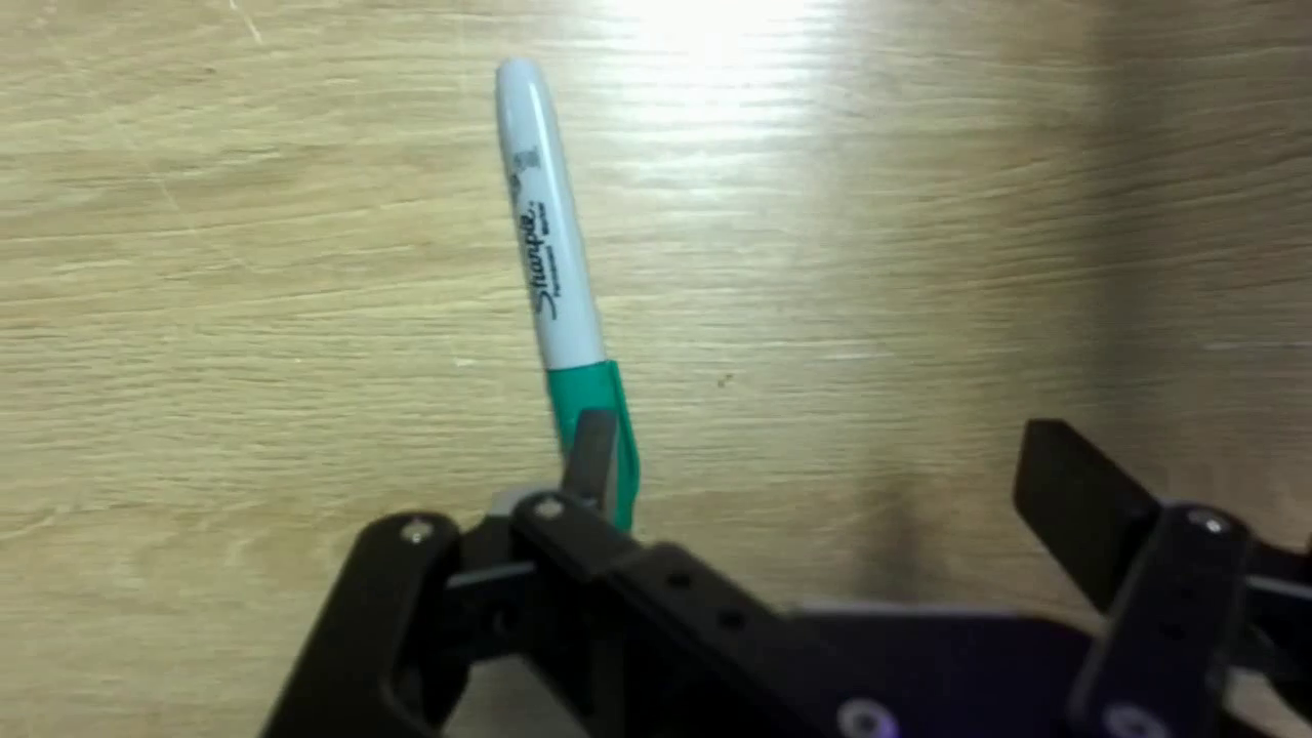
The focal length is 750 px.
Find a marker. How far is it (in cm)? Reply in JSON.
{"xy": [585, 385], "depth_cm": 21.6}
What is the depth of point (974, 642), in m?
0.091
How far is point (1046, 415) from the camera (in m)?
0.238
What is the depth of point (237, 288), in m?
0.227
